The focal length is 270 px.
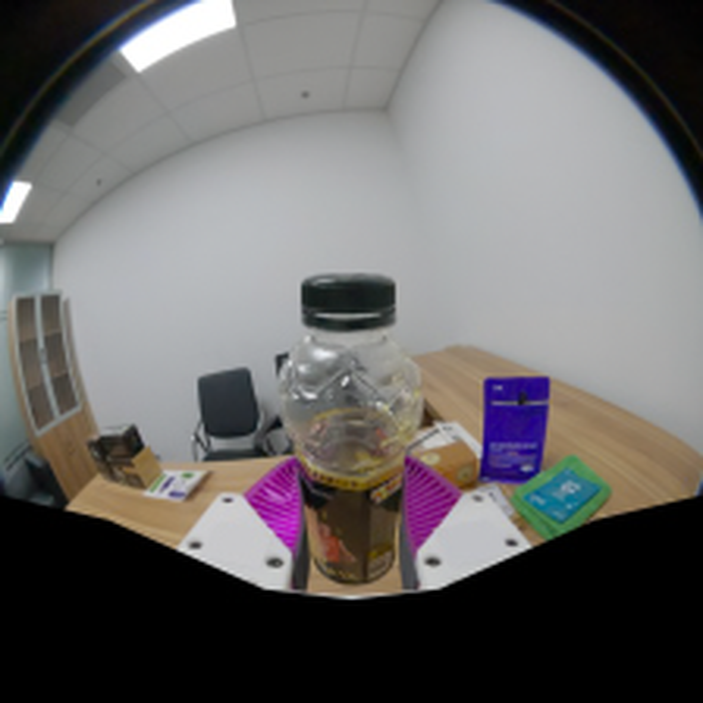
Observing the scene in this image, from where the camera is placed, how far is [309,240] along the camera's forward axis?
1608 millimetres

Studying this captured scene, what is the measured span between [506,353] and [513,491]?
0.869 m

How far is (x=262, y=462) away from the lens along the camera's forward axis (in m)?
0.640

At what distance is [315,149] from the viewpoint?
1.517 meters

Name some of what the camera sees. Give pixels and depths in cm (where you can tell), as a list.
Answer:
- shelf (45, 384)
- dark lid (349, 302)
- office chair (230, 409): 144.1 cm
- wooden table (472, 384): 90.9 cm
- jar (349, 425)
- green packet (566, 494)

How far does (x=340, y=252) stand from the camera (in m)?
1.641

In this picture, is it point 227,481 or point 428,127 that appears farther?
point 428,127

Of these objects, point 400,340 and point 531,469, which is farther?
point 400,340

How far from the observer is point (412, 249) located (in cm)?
169.0

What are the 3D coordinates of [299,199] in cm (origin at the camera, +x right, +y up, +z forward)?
(-34.7, 97.6, 156.2)

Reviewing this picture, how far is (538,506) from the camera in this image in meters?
0.280

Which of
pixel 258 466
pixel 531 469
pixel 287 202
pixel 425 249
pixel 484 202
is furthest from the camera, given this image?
pixel 425 249

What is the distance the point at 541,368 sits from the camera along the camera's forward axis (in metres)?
0.869

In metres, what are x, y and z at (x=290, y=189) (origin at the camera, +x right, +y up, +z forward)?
(-0.413, 1.050, 1.545)

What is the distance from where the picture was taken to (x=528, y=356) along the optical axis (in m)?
0.942

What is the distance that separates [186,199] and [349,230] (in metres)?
1.214

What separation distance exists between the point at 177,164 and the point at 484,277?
7.416 feet

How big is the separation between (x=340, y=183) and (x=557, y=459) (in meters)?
1.841
